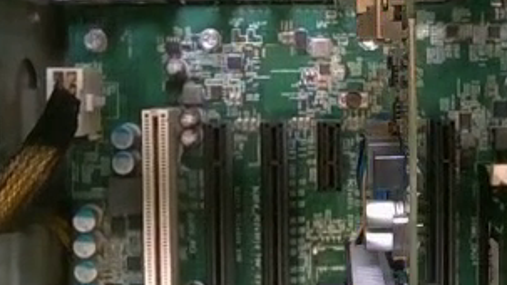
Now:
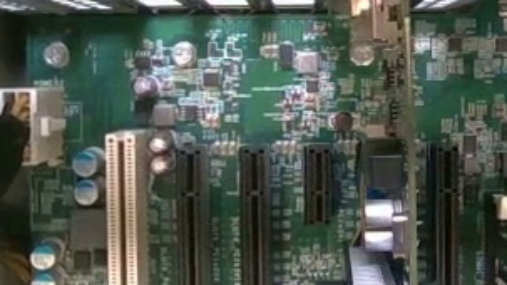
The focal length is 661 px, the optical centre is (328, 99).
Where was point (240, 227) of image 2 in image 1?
[260, 194]
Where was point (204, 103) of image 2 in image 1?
[228, 83]
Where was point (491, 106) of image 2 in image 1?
[484, 86]
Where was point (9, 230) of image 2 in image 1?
[55, 196]
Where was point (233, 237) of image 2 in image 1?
[254, 204]
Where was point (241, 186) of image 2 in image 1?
[262, 158]
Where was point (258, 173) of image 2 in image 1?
[277, 145]
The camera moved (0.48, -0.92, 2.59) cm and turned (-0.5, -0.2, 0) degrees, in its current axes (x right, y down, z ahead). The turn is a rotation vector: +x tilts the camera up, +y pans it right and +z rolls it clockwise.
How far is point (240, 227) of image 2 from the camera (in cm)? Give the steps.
Same point in image 1: (260, 194)
Lens distortion: small
With the camera's turn undone = (260, 194) rotated by (0.5, 0.2, 0) degrees = (262, 188)
Disparity in y = 188 − 227 = -39 px
Pixels from centre = 188 − 99 = 89 px
Depth = (focal length × move down − pixels from centre × move ahead) / disparity = (661 × (-0.92) − 89 × 2.59) / (-39) = (-608.12 − 230.51) / (-39) = -838.63 / (-39) = 21.5 cm
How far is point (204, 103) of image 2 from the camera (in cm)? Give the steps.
Same point in image 1: (228, 83)
Lens distortion: small
With the camera's turn undone = (228, 83) rotated by (0.5, 0.2, 0) degrees = (230, 77)
Disparity in x = 230 − 204 = 26 px
Pixels from centre = 230 − 328 = -98 px
Depth = (focal length × move right − pixels from centre × move ahead) / disparity = (661 × 0.48 − (-98) × 2.59) / 26 = (317.28 − (-253.82)) / 26 = 571.1 / 26 = 22.0 cm
